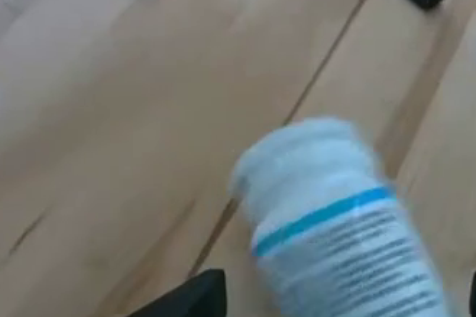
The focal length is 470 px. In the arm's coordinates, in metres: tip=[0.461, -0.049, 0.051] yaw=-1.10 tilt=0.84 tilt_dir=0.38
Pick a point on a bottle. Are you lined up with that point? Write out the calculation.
Bottle: at (358, 311)
Spot straight below the gripper: (351, 290)
Gap right in the image ≈ -0.003 m
Gap up in the image ≈ -0.011 m
Image right, in the arm's axes = (cos(yaw), sin(yaw)) = (cos(-1.10), sin(-1.10)) = (0.454, -0.891)
Image up, in the arm's axes = (-sin(yaw), cos(yaw)) = (0.891, 0.454)
Move = gap right · image right + gap up · image up = -0.003 · (0.454, -0.891) + (-0.011) · (0.891, 0.454) = (-0.011, -0.002) m
Goal = tip + move = (0.461, -0.049) + (-0.011, -0.002) = (0.450, -0.051) m
Length of the move = √((-0.011)² + (-0.002)²) = 0.011 m
Lined up (within 0.02 m)? 0.011 < 0.02, so yes
